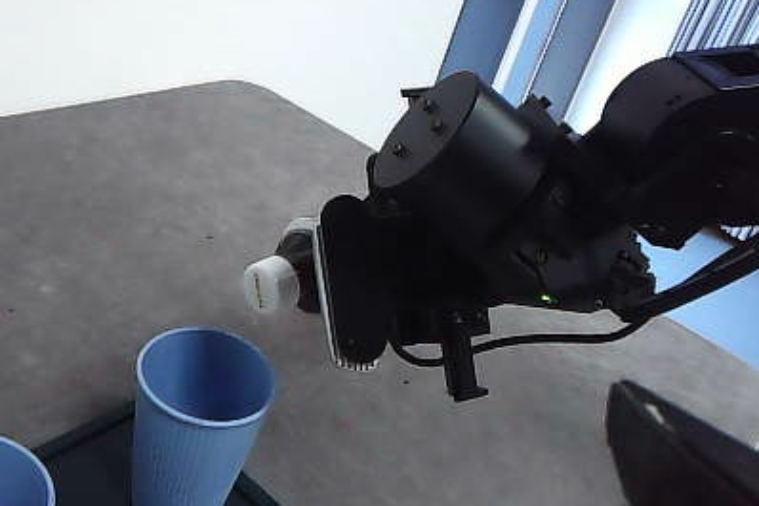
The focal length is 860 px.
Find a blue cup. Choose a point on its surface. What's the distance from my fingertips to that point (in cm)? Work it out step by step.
Where the fingertips would meet: at (296, 412), depth ≈ 12.3 cm
Blue cup: at (205, 398), depth ≈ 55.2 cm
Forward = object depth - fingertip depth = 55.2 - 12.3 = 42.9 cm
Right of the fingertips ≈ -5.5 cm
Down from the fingertips ≈ 9.4 cm
Total distance = √(forward² + right² + down²) = √(42.9² + (-5.5)² + 9.4²) = 44.3 cm
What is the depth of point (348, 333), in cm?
40.5
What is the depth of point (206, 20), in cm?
114.9
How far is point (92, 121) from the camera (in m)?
1.02
